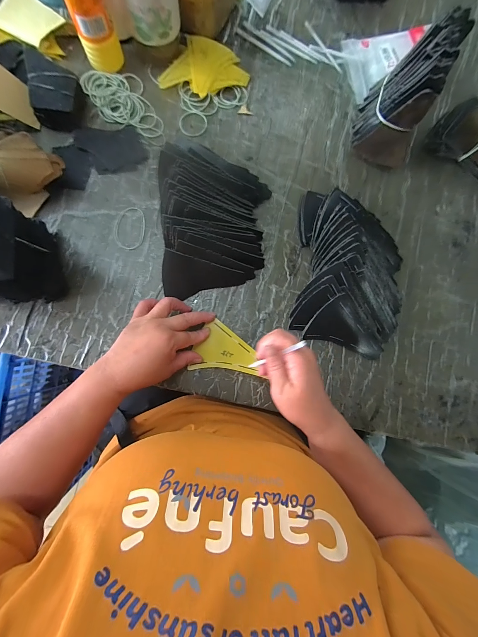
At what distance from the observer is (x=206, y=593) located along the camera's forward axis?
16.2cm

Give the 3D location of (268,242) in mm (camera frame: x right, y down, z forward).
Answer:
(49, -125, 423)

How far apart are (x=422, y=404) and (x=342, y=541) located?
301 millimetres

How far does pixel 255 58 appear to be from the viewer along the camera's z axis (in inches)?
17.70

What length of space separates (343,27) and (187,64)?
0.321 metres

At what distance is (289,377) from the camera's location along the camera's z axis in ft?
0.936

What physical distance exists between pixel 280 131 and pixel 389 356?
0.420m

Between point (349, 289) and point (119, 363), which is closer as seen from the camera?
point (119, 363)

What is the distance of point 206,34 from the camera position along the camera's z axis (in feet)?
1.402

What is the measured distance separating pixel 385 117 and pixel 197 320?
0.414 meters

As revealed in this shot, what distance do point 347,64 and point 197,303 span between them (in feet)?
1.656

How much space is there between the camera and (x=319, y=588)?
175 mm

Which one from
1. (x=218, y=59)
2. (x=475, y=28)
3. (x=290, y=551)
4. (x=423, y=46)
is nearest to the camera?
(x=290, y=551)

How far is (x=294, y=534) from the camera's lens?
0.657ft

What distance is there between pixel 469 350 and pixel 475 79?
49.8cm

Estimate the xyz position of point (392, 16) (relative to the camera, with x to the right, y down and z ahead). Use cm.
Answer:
(29.0, -56.8, 48.7)

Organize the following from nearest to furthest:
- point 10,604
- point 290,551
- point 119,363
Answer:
1. point 10,604
2. point 290,551
3. point 119,363

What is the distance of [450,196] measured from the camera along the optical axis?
1.524ft

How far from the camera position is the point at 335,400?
398 millimetres

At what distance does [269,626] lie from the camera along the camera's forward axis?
0.156 metres

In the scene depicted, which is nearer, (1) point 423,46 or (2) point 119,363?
(2) point 119,363

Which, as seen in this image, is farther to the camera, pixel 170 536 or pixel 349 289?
pixel 349 289

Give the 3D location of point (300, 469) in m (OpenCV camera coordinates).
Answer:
(0.061, 0.149, 0.255)
